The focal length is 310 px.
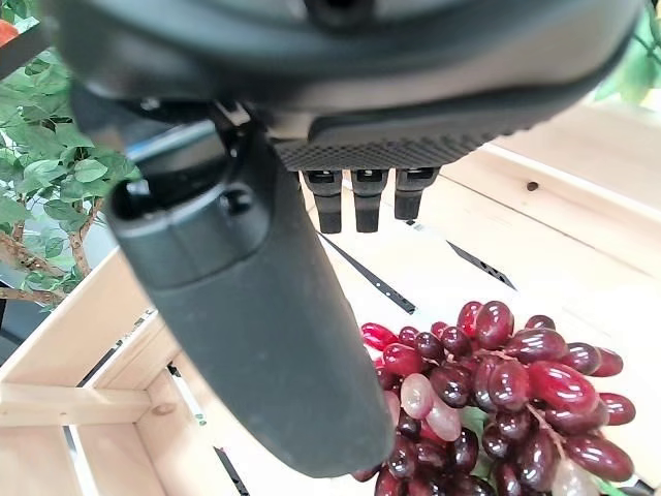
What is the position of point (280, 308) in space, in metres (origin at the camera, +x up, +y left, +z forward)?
(-0.011, 0.010, 0.064)

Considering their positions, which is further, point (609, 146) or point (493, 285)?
point (493, 285)

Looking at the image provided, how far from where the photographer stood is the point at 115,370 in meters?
0.253

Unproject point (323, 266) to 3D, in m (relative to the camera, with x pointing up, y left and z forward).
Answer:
(-0.003, 0.001, 0.072)

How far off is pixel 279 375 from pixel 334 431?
2.7cm

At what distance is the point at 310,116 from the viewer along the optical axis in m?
0.054

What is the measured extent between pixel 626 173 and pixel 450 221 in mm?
106

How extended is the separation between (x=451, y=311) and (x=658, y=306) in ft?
0.347

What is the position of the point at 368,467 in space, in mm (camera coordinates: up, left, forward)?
(-66, -12, 97)

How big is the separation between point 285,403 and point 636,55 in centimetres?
16.0

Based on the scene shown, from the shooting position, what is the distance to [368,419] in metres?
0.088

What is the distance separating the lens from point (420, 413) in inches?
6.04

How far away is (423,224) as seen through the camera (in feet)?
0.817

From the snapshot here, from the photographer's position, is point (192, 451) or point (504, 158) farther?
point (192, 451)

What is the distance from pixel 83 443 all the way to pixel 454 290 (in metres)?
0.293

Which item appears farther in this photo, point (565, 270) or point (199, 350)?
point (565, 270)

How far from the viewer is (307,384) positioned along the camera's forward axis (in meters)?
0.073

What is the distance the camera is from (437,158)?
0.245 feet

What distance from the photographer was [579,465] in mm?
116

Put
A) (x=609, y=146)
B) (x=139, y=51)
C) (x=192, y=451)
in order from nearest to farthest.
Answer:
(x=139, y=51), (x=609, y=146), (x=192, y=451)

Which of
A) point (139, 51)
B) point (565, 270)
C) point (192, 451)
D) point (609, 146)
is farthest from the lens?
point (192, 451)

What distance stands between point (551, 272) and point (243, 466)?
0.256 meters

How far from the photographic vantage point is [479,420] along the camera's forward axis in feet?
0.511
